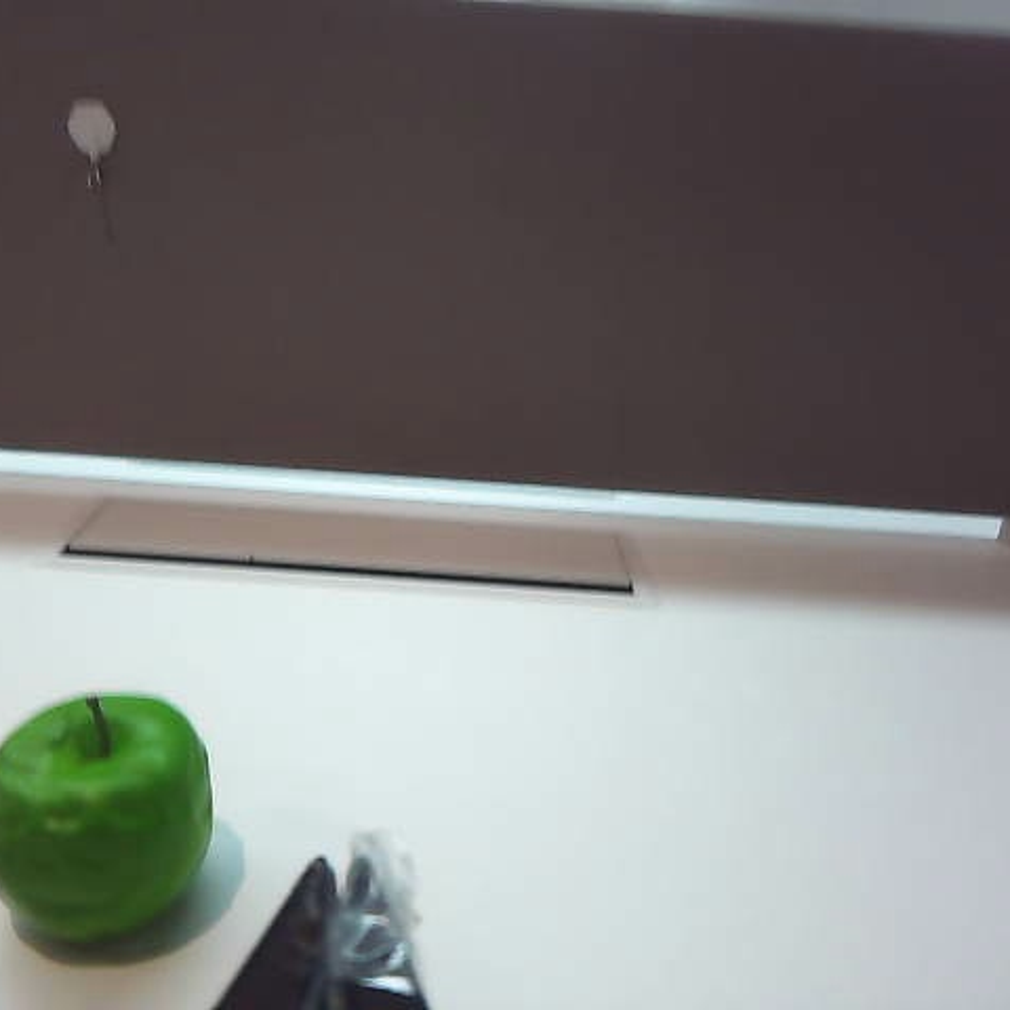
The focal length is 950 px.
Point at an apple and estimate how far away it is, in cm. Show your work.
Pixel: (97, 817)
Endpoints: (81, 697), (106, 938)
Span in the image = √((106 - 81)² + (938 - 697)²) = 242 px
True span ≈ 8.2 cm
Distance from the camera = focal length × true span / span in the image = 950 × 8.2 / 242 = 32.2 cm
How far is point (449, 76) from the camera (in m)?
0.60
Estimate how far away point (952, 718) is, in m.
0.50
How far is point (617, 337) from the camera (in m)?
0.67
